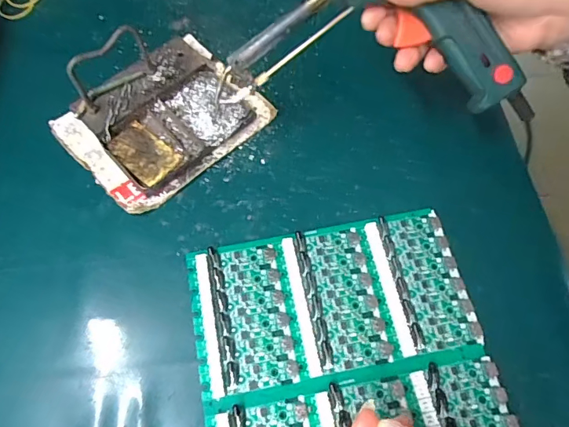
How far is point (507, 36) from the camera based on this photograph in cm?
30.0

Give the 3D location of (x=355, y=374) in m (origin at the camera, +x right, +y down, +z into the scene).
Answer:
(0.046, 0.104, 0.290)

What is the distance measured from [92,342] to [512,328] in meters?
0.287

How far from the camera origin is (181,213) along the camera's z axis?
1.122 feet

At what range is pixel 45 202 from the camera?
1.132 ft

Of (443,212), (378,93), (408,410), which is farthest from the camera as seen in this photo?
(378,93)

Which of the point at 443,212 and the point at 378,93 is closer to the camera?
the point at 443,212

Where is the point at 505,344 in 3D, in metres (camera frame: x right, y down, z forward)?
(0.149, 0.089, 0.301)

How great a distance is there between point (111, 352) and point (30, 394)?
0.181ft

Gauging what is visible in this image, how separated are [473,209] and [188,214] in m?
0.219

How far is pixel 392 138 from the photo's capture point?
37.0cm

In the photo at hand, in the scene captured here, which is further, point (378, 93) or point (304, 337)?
point (378, 93)

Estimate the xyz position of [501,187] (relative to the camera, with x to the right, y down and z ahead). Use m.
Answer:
(0.170, -0.020, 0.349)

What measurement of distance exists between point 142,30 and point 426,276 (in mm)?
332

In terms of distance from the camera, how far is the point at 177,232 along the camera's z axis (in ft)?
1.098

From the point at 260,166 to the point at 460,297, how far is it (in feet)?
0.583

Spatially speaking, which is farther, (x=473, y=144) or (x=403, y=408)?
(x=473, y=144)

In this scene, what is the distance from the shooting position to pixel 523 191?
1.139 ft

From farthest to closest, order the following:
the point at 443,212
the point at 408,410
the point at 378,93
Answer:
the point at 378,93, the point at 443,212, the point at 408,410

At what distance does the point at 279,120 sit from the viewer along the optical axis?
0.377 meters

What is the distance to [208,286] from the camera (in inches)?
12.19

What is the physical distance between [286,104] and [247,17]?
10.9cm

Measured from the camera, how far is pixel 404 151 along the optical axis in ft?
1.202
